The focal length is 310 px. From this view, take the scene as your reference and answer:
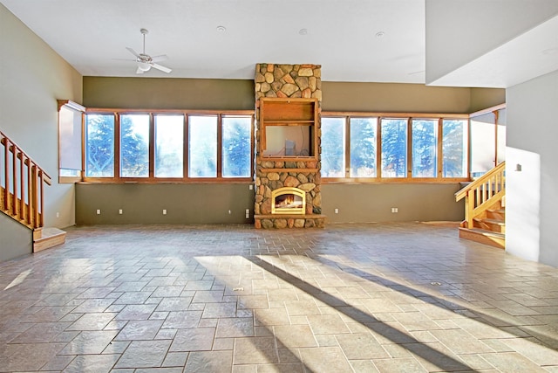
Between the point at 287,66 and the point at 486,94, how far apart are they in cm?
533

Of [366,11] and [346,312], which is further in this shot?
[366,11]

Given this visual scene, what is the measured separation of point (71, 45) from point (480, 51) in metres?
7.29

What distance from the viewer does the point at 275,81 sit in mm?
7215

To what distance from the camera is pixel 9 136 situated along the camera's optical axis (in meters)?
5.33

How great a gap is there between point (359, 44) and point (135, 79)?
18.4 feet

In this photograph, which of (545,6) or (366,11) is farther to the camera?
(366,11)

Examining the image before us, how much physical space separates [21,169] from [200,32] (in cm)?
376

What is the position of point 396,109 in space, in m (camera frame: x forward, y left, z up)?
(8.38, -3.21, 2.10)

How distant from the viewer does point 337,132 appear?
8.26m

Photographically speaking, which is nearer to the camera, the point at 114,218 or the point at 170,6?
the point at 170,6

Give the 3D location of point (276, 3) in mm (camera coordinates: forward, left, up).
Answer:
(4922, 35, 2927)

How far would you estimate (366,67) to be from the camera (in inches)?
292

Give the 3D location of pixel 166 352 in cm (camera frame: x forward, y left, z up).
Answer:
(196, 72, -106)

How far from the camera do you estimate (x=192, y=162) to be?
8047 millimetres

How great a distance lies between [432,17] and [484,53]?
1264 mm

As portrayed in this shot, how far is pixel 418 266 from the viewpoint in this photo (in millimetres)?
3945

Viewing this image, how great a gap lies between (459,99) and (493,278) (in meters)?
6.63

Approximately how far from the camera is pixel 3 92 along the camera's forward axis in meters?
5.16

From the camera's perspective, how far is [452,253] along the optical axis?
15.2 feet

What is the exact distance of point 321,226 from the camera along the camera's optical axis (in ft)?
23.6

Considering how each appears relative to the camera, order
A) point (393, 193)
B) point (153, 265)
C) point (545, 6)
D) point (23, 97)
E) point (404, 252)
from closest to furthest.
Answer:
point (545, 6) → point (153, 265) → point (404, 252) → point (23, 97) → point (393, 193)

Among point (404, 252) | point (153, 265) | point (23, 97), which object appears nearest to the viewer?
point (153, 265)
